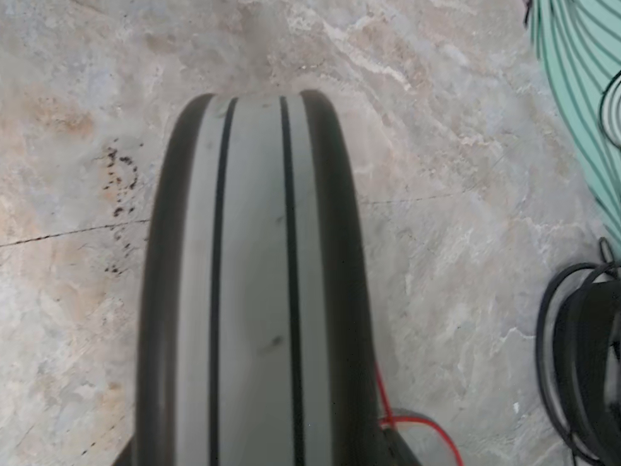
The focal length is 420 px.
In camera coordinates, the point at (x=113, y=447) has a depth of 19.4 cm.
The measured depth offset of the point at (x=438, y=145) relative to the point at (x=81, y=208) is 16.4 cm.
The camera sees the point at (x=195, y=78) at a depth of 22.8 cm.
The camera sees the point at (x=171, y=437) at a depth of 5.8 cm.
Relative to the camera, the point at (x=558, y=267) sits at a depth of 45.4 cm.
